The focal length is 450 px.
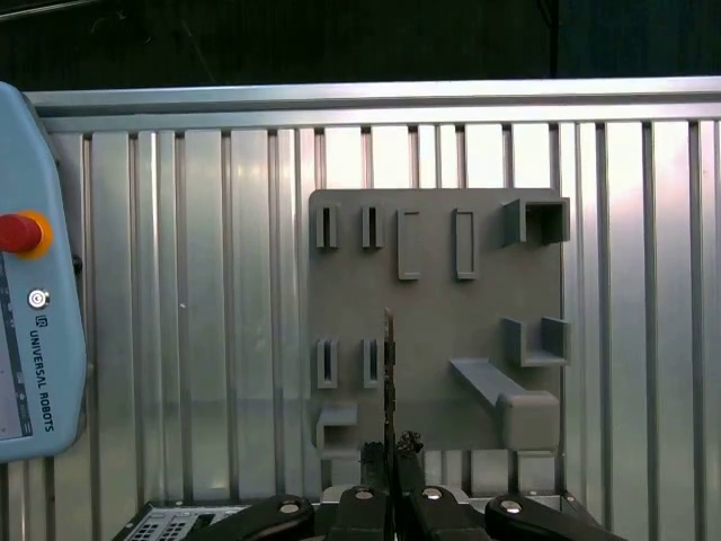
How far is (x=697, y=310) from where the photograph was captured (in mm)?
374

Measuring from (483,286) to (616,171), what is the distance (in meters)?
0.15

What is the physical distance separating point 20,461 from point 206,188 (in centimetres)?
28.1

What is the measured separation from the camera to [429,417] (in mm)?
372

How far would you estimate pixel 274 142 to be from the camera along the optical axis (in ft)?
1.24

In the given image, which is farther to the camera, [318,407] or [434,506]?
[318,407]

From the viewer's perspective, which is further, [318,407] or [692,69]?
[692,69]

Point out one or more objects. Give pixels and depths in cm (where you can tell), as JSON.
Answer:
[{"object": "teach pendant", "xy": [35, 317], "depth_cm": 33.9}, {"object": "ram", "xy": [390, 371]}, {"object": "tray", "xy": [433, 328], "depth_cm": 37.0}]

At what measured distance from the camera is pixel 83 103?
372 mm

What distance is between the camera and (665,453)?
1.226 ft

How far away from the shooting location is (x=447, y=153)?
1.231 feet

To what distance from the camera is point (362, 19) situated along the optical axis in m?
1.16

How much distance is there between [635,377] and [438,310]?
178 millimetres

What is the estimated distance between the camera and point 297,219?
1.228ft

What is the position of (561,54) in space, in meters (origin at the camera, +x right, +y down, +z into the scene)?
(0.539, -0.590, 1.176)

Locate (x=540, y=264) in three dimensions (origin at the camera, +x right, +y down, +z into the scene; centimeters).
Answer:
(15.0, -1.0, 37.0)

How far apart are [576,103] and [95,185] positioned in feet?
1.36
